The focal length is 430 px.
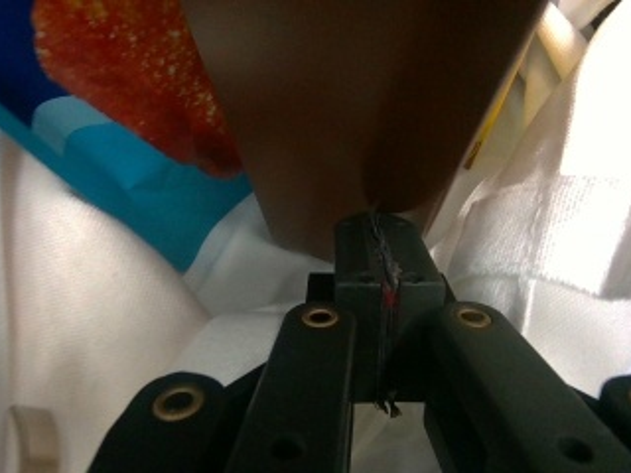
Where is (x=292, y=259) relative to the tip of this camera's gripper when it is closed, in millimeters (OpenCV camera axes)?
(-22, 1, 46)

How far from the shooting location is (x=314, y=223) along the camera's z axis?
0.134 metres

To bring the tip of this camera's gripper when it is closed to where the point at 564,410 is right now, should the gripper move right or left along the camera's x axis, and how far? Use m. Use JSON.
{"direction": "right", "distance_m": 0.018}

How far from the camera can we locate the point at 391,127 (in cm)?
8.5

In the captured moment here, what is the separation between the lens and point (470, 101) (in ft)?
0.238

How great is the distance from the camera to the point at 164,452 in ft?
0.168

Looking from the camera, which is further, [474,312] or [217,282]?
[217,282]

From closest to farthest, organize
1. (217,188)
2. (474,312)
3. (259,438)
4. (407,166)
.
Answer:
(259,438)
(474,312)
(407,166)
(217,188)

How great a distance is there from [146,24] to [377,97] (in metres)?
0.050

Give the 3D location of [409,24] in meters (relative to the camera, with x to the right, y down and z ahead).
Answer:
(0.014, -0.032, 0.064)

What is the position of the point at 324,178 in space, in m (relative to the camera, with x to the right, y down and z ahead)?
(0.002, -0.014, 0.104)

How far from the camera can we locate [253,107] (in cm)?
9.5

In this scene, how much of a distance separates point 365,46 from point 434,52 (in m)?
0.011

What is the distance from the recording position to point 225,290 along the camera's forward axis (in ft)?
0.511

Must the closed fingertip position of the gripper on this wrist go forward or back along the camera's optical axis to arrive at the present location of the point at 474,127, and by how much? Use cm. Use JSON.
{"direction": "back", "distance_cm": 3.6}

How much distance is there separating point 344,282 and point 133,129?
0.065 meters

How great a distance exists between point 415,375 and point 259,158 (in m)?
0.066

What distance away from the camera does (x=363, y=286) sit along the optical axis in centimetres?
7.6

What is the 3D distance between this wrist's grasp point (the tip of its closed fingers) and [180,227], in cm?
6.8

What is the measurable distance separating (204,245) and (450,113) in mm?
112

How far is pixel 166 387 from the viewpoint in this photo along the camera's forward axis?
62 millimetres

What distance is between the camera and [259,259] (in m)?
0.160

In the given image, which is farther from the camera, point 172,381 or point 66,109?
point 66,109

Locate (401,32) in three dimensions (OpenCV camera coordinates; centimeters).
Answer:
(1.3, -3.1, 6.5)

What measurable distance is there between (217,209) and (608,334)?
0.440 ft

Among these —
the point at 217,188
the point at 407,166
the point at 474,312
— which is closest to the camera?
the point at 474,312

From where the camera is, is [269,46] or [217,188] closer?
[269,46]
